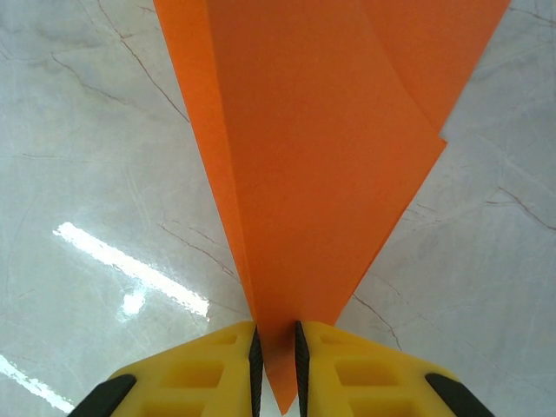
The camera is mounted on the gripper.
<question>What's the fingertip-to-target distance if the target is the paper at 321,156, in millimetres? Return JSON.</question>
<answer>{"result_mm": 51}</answer>
